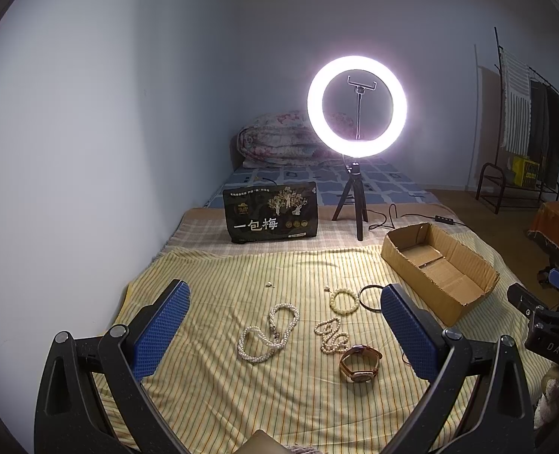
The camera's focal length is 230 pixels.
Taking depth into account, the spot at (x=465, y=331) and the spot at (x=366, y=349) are 8.2 inches apart.
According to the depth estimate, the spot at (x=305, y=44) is 53.0 inches from the camera.
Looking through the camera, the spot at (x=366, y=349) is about 11.6 inches away.
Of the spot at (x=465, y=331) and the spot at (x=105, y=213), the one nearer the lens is the spot at (x=465, y=331).
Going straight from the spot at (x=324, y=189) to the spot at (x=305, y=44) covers 50.1 inches.
